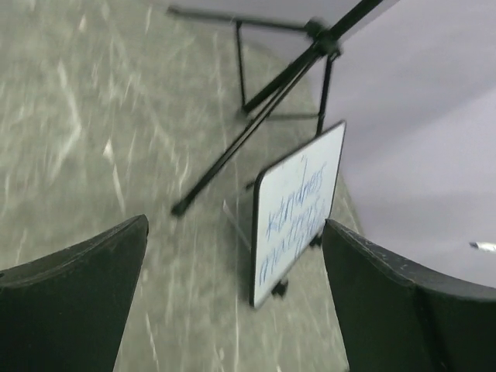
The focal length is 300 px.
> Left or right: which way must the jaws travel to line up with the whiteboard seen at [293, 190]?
From what I can see, right.
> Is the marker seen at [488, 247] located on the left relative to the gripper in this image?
No.
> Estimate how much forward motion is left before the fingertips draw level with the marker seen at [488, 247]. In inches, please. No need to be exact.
About 2 in, forward only.
